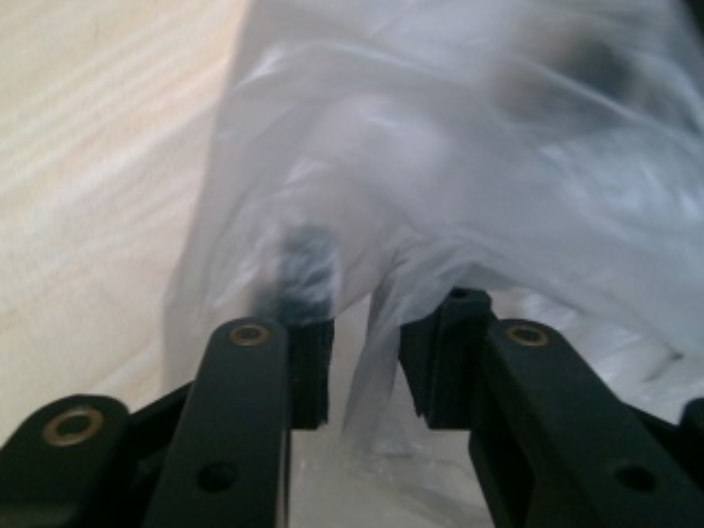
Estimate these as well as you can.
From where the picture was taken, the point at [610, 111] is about 5.9 in away.
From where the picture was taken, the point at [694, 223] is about 5.7 in away.
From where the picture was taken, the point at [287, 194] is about 5.0 in away.
